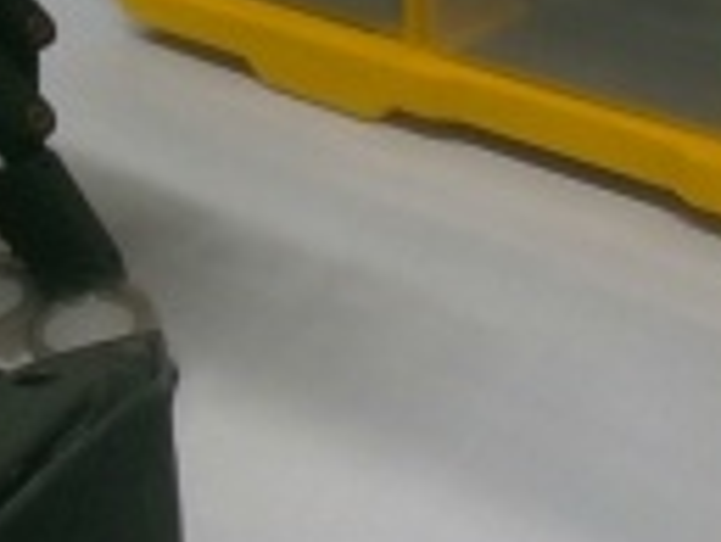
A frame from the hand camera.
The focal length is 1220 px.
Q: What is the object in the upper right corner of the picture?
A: A yellow-framed case with clear panels
Q: Along the viewing direction, how far away is the spot at pixel [455, 326]?
A: about 30.8 cm
Q: Could you figure out which of the spot at pixel [511, 388] and the spot at pixel [164, 472] is farther away?
A: the spot at pixel [511, 388]
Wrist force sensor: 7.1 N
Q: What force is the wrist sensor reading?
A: 7.1 N
Q: what depth is the case seen at [36, 315] at
A: about 29.3 cm
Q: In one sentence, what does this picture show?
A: It shows a dark gripper at the left over a white surface, with a yellow-framed, clear-panelled object at the upper right.
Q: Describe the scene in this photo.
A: A pale, whitish surface fills most of the view, with a soft shadow across it. A yellow-edged object with see-through panels runs along the top right, and dark gripper parts with a metal piece containing round holes are at the left edge. The image is somewhat blurry.
